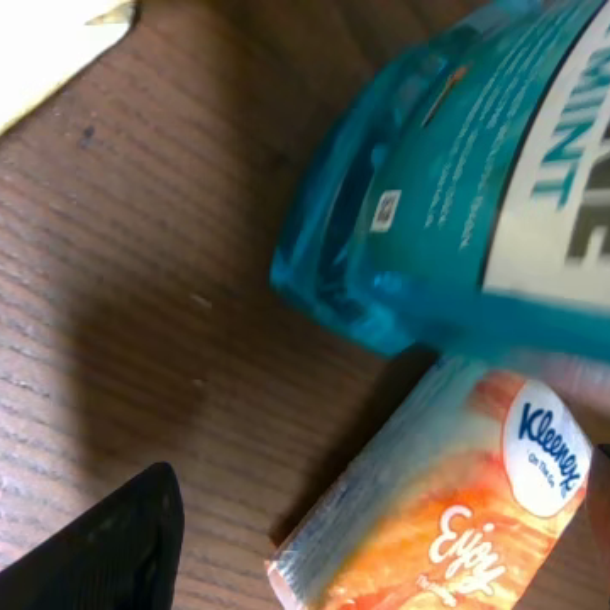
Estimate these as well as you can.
If this picture were rotated 90 degrees counterclockwise, which of the soft orange tissue pack or the mouthwash bottle near (595,188) would be further left?
Answer:
the mouthwash bottle
After turning this image 90 degrees to the left, is the soft orange tissue pack in the top or bottom half?
Answer:
top
Turn the image a quarter turn counterclockwise. Which of the soft orange tissue pack or the mouthwash bottle near (595,188) would then be further right?
Answer:
the soft orange tissue pack
